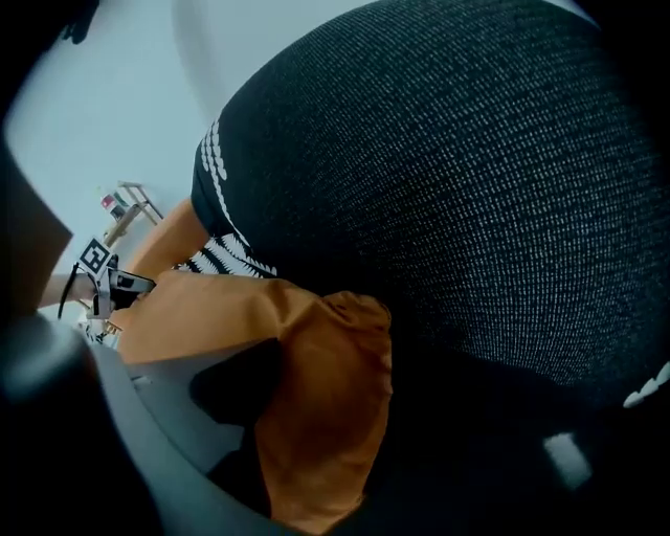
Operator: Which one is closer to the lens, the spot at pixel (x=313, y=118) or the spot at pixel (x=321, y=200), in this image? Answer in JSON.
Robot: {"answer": "spot at pixel (x=313, y=118)"}
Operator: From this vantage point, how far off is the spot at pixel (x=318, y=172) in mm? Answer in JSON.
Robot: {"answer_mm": 92}
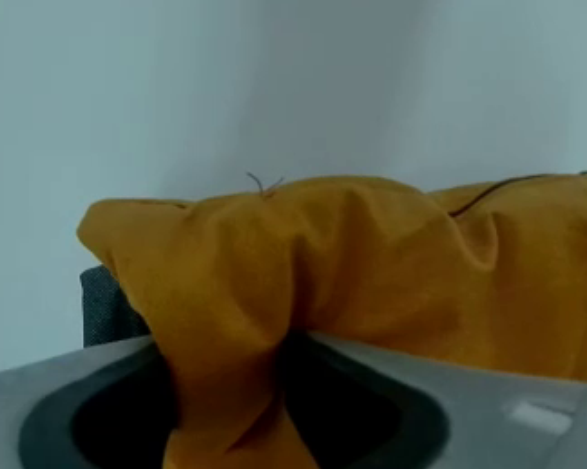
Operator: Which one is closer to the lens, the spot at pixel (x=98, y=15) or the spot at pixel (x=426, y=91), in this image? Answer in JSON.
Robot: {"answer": "spot at pixel (x=98, y=15)"}
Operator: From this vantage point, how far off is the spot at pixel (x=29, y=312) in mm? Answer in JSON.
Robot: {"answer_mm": 222}
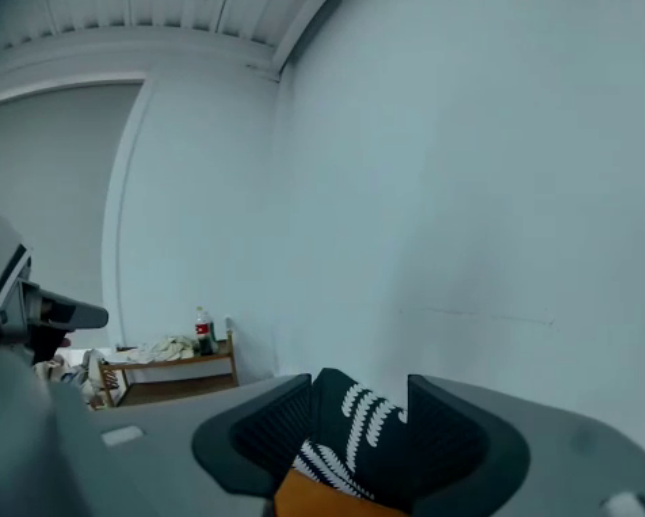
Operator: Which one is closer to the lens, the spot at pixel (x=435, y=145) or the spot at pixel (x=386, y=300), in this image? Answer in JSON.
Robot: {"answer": "spot at pixel (x=435, y=145)"}
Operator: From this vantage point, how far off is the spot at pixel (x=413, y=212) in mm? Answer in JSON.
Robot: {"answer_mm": 462}
